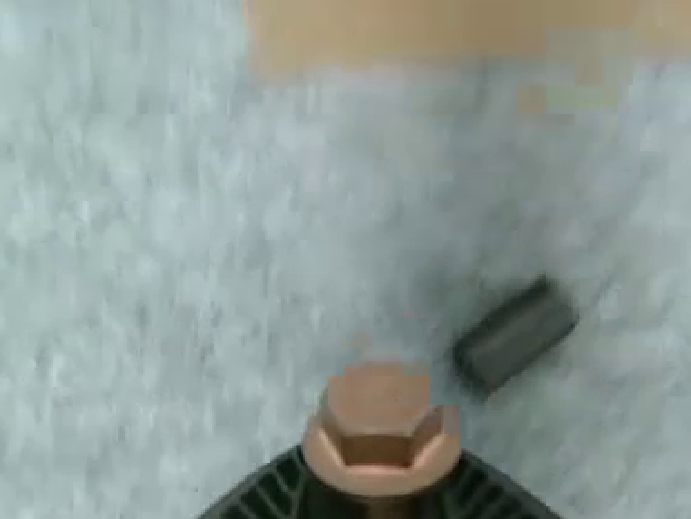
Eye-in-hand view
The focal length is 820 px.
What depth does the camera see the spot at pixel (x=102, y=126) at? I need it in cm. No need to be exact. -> I'd say 24 centimetres.
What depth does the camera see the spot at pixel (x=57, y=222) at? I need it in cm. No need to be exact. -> I'd say 24 centimetres.
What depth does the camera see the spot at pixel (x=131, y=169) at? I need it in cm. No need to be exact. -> I'd say 24 centimetres.
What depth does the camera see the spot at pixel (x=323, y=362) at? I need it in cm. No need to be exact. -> I'd say 23 centimetres.
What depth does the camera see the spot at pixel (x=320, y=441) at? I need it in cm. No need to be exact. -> I'd say 12 centimetres.
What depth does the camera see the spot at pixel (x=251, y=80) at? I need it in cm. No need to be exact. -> I'd say 25 centimetres.
